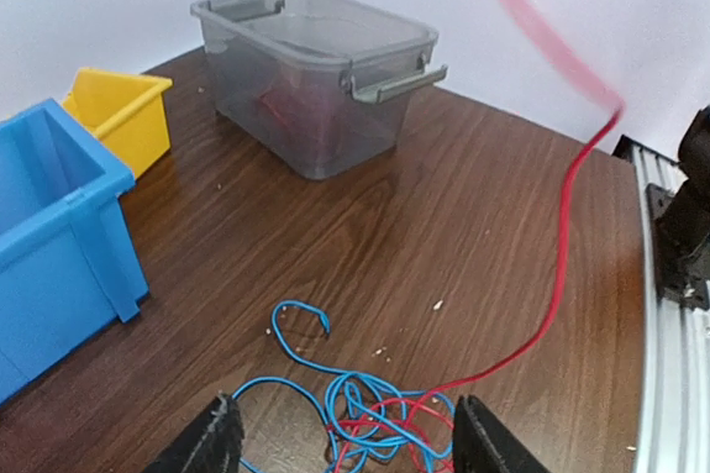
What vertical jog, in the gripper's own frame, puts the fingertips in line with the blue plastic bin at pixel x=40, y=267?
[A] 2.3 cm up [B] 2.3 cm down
[B] 2.3 cm down
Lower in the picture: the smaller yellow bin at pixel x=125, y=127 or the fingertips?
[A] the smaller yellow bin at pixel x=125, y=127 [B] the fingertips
[B] the fingertips
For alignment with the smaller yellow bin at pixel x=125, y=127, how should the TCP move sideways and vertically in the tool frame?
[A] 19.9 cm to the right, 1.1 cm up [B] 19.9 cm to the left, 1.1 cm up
[B] 19.9 cm to the left, 1.1 cm up
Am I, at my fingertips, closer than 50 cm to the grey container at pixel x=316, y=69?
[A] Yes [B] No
[A] Yes
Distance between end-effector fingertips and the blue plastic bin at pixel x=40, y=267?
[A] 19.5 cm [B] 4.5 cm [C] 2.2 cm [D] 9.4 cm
[A] 19.5 cm
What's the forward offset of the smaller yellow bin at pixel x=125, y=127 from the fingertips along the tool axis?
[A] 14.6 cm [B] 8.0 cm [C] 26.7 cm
[C] 26.7 cm
